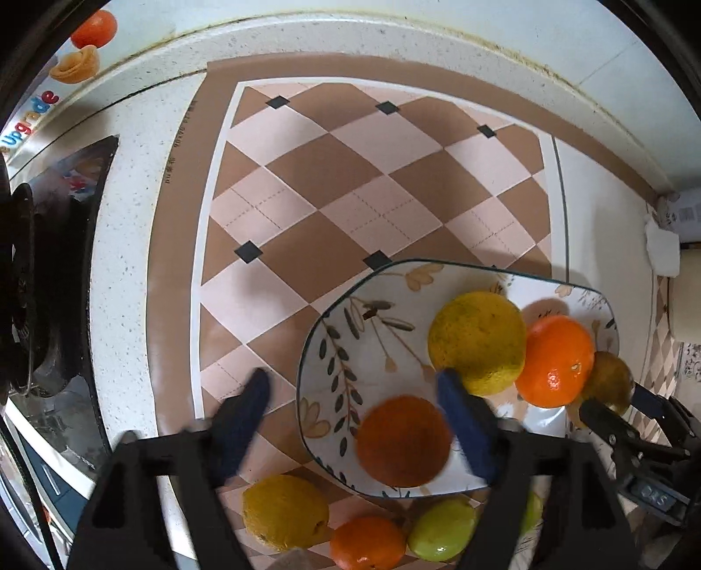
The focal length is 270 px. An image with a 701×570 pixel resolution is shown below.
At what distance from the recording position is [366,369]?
0.524 feet

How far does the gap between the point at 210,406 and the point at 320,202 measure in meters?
0.164

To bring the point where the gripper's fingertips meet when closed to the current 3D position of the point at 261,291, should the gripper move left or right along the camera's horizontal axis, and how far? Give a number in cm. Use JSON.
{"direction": "left", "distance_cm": 5.8}

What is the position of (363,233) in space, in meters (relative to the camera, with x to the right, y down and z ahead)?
(0.007, -0.040, 0.166)

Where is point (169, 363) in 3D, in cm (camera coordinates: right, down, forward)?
(-13.7, 4.9, 16.2)

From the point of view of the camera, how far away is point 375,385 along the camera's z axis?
16.1 centimetres

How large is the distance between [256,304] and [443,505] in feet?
0.692

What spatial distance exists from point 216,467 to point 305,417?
8.1 cm

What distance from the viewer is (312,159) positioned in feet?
0.533

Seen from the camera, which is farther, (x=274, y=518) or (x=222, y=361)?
(x=222, y=361)

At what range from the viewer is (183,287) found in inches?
6.33

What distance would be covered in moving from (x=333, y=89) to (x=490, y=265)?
177 mm

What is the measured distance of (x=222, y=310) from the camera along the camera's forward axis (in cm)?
16.3

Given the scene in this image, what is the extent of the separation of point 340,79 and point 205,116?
113 millimetres

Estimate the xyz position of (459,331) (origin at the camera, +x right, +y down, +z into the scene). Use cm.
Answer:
(5.1, 1.6, 12.1)

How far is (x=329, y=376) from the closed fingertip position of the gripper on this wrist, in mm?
26

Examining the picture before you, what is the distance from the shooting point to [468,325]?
11.9 centimetres

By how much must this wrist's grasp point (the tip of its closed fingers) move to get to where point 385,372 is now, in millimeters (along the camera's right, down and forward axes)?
(20, 11, 31)

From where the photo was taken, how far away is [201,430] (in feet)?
0.226

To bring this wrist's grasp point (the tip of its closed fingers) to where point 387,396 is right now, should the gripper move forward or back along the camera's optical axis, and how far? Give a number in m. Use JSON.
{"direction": "forward", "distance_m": 0.032}

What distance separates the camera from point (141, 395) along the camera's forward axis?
16.1 centimetres

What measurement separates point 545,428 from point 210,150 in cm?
35.6

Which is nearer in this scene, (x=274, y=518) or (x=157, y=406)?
(x=274, y=518)

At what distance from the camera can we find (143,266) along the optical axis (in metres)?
0.158
